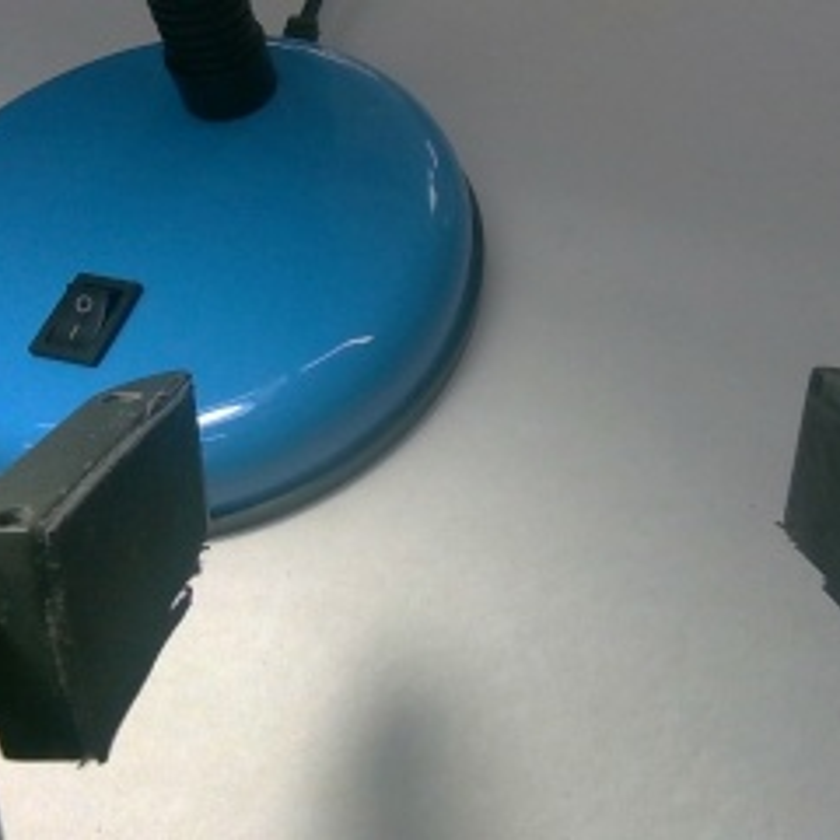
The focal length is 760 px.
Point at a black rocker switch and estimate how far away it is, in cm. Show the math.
Position in the image: (85, 320)
Endpoints: (62, 358), (110, 281)
Size in pixels = √((110 − 62)² + (358 − 281)²) = 91 px
True size ≈ 1.9 cm
Distance = focal length × true size / size in pixels = 760 × 1.9 / 91 = 15.9 cm
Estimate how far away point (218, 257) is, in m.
0.16
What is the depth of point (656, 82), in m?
0.22
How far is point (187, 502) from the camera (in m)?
0.09
